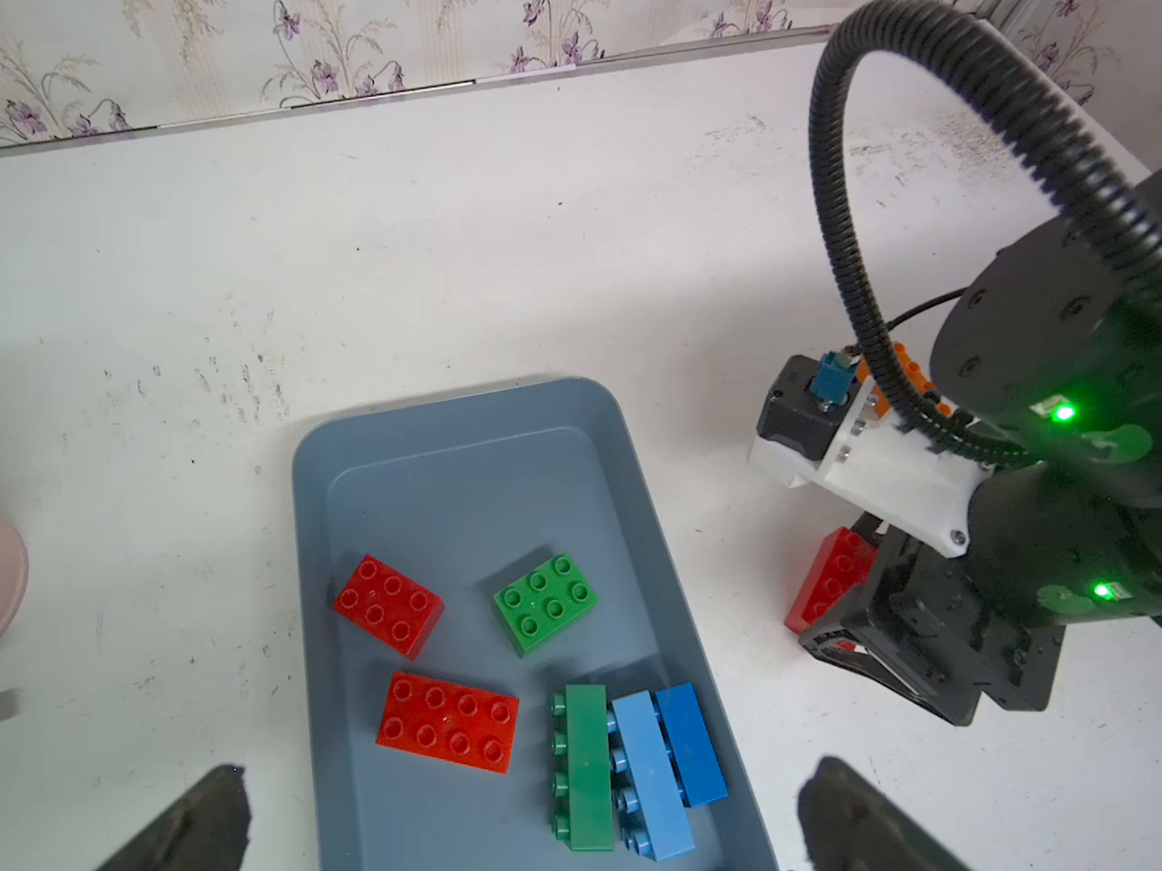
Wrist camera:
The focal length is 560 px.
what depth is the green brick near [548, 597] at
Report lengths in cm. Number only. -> 29.4
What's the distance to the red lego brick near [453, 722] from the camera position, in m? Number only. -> 0.267
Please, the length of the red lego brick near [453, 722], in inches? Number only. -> 2.5
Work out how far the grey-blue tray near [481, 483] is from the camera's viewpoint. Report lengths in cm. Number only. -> 34.5
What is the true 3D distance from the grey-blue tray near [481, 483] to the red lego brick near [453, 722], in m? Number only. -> 0.131
